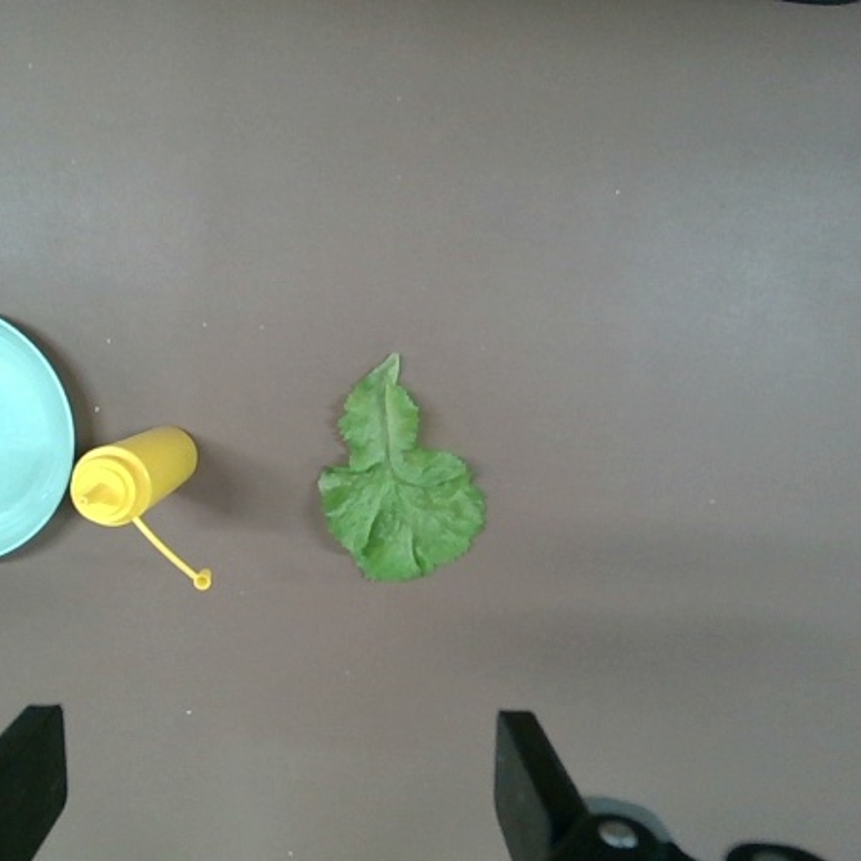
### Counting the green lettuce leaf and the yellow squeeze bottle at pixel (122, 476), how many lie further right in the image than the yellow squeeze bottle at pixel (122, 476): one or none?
one

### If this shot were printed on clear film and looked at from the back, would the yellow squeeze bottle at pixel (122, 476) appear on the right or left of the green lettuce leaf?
right

